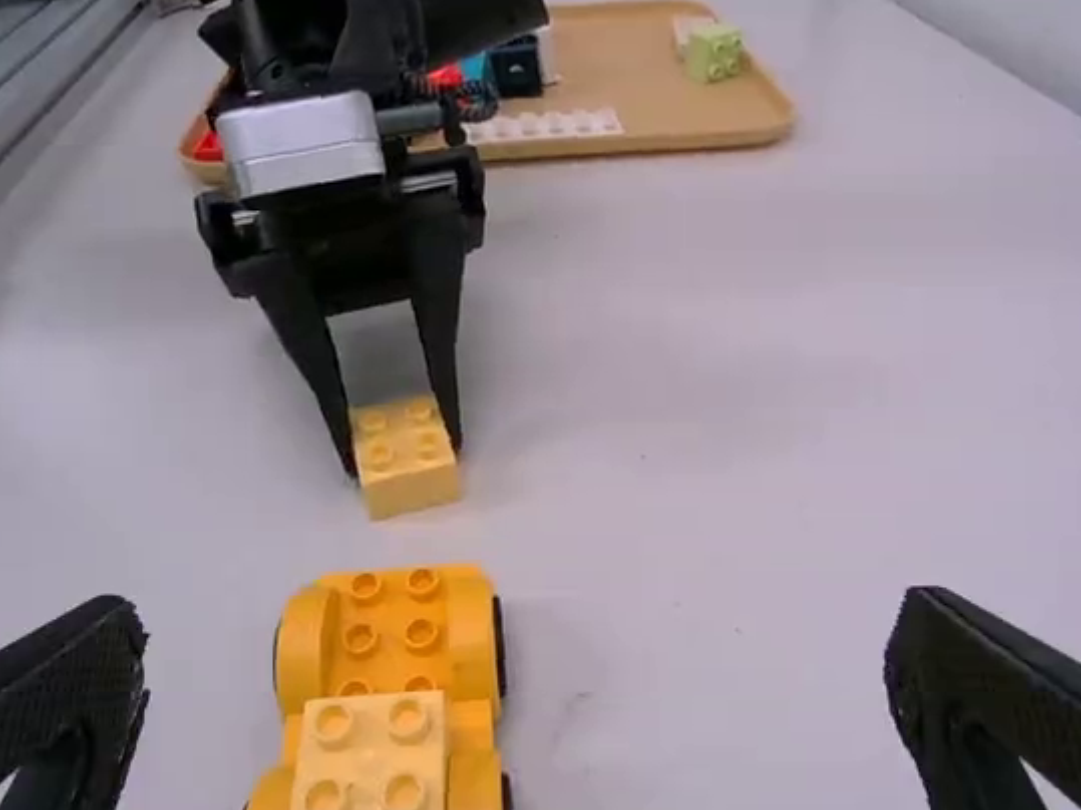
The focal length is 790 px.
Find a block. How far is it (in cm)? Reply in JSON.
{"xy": [404, 454], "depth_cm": 26.2}
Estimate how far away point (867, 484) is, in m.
0.27
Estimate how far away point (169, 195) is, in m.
0.46
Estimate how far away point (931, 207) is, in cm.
41.0
